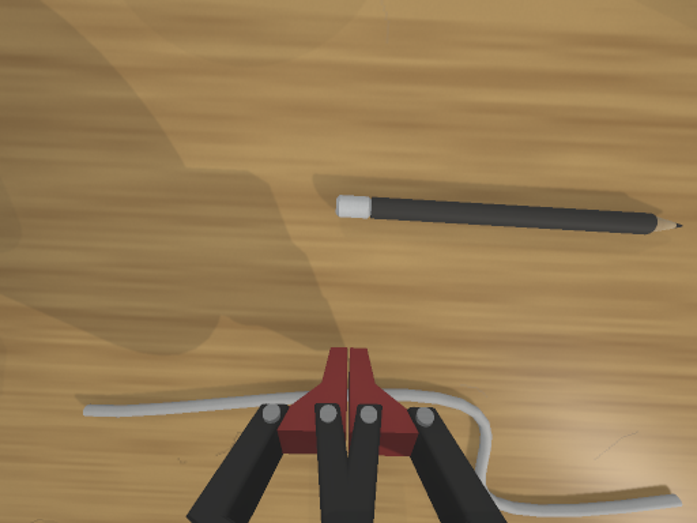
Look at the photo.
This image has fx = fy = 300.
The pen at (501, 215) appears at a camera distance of 3.7 inches.
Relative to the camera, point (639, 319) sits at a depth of 4.3 inches.
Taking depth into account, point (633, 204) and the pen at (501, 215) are 1.9 inches apart.
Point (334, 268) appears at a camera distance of 4.2 inches.
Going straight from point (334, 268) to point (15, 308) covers 4.7 inches.
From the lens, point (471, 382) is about 4.5 inches away.
